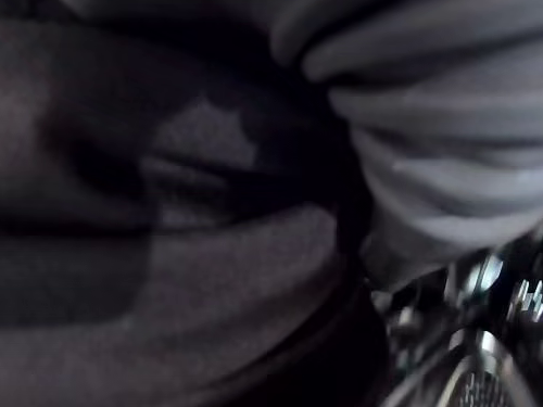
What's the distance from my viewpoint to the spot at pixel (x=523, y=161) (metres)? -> 0.062 meters
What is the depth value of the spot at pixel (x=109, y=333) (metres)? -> 0.078 meters
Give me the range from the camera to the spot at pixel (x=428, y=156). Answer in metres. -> 0.065 meters
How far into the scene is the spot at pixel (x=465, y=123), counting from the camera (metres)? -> 0.061 meters
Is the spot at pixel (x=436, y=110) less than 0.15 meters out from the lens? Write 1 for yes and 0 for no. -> 1
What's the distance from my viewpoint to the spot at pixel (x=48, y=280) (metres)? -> 0.080 meters
